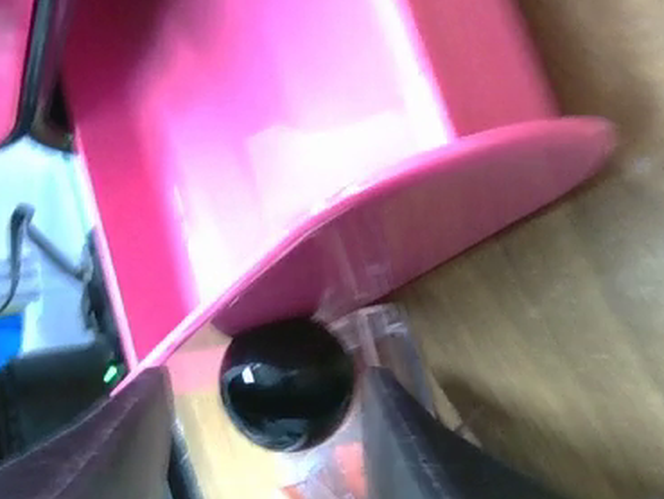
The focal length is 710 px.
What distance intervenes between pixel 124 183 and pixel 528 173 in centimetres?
17.5

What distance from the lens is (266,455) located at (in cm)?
23.8

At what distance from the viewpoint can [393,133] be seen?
0.149 meters

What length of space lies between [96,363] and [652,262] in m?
0.319

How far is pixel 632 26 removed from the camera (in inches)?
4.28

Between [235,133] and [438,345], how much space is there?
91 mm

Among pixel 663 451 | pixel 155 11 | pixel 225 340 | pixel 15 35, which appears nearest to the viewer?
pixel 663 451

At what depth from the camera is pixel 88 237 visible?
42.6 centimetres

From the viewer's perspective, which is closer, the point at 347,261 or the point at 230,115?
the point at 347,261

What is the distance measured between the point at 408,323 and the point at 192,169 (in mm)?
105

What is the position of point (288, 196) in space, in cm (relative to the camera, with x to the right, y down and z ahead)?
(-1.2, -1.4, 18.8)

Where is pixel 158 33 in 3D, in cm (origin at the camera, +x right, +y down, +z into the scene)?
(-6.0, -7.4, 24.3)

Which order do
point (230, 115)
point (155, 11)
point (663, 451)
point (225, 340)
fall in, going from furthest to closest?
point (155, 11)
point (230, 115)
point (225, 340)
point (663, 451)

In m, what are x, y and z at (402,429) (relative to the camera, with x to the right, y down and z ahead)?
(0.011, 0.028, 0.110)

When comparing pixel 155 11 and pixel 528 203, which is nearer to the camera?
pixel 528 203

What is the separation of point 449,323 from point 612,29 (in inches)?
2.56

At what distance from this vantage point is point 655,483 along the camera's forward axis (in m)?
0.110

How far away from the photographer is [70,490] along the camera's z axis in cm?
8.8

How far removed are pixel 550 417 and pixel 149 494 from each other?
78 millimetres

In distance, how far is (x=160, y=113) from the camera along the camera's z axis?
247 mm

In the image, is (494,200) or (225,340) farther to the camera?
(225,340)

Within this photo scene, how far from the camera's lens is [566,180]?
0.113 meters

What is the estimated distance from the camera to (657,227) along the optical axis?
107 millimetres
